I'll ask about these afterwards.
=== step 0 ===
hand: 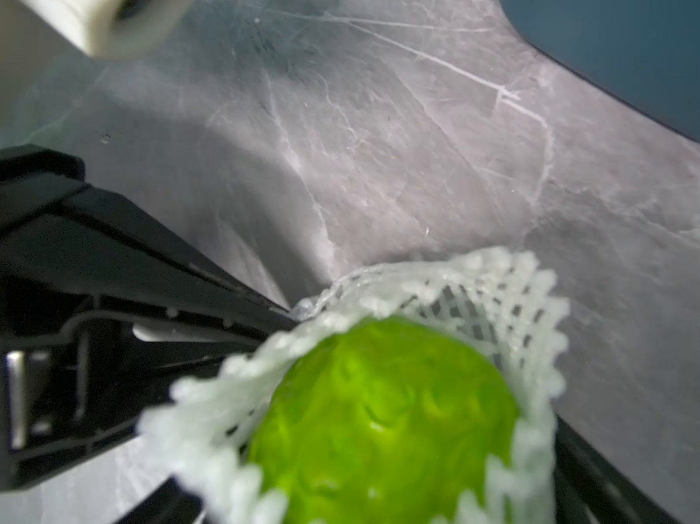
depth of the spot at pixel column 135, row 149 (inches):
6
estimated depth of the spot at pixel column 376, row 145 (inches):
5
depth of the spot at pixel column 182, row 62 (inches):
6
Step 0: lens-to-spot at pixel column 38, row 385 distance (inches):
3
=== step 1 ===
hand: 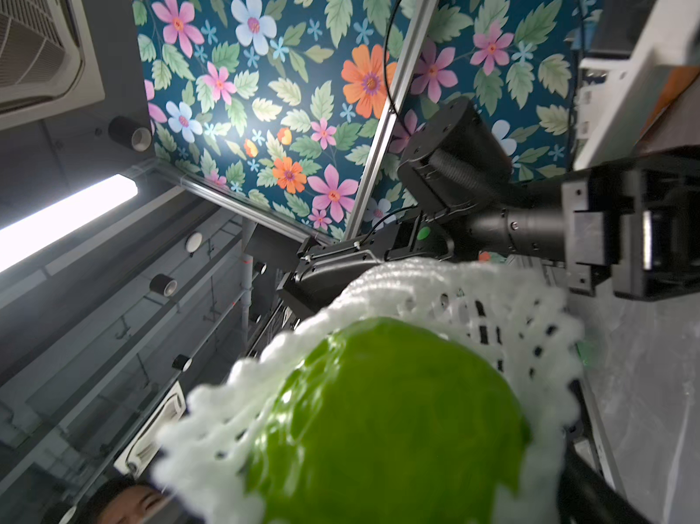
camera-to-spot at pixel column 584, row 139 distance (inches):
6
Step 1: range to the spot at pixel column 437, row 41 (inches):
19
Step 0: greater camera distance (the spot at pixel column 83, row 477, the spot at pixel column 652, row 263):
spot at pixel column 83, row 477
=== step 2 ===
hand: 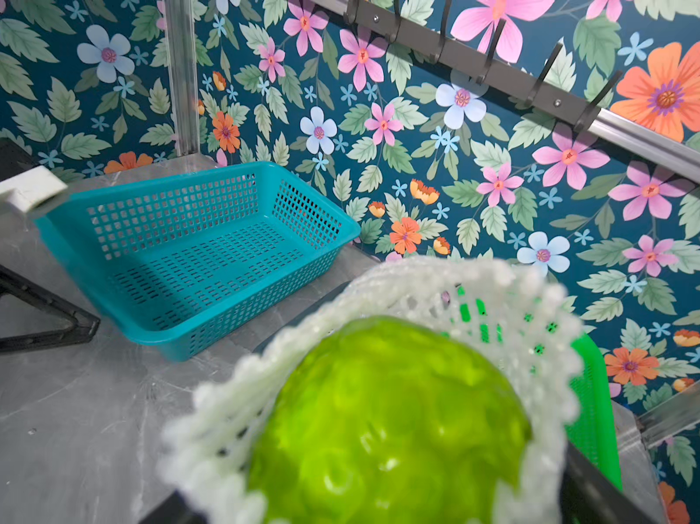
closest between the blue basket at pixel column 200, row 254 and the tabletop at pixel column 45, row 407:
tabletop
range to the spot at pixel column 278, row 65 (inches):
24
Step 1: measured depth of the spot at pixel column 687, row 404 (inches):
9
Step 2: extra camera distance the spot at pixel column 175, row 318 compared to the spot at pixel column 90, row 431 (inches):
4
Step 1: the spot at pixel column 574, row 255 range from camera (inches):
6
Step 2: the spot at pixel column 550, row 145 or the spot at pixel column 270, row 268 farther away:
spot at pixel column 270, row 268
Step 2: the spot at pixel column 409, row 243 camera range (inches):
25
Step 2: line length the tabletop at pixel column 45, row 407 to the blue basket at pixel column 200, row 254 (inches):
10
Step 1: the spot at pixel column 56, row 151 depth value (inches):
97
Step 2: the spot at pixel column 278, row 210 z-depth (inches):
26
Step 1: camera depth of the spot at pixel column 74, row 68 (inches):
63
